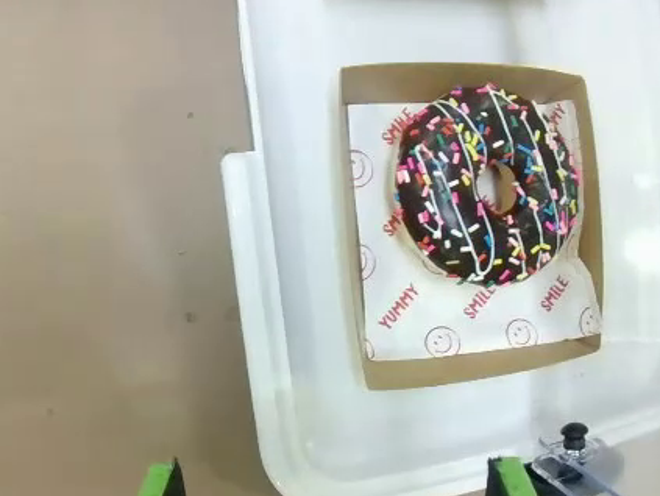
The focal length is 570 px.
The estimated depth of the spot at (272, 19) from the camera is 255 millimeters.
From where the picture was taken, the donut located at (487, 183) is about 253 millimeters away.
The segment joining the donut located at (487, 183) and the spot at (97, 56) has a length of 195 millimeters.
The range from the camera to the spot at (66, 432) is 251 millimeters.
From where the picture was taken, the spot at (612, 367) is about 302 millimeters away.
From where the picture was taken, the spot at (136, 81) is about 252 millimeters away.
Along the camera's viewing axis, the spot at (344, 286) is 269 millimeters out.
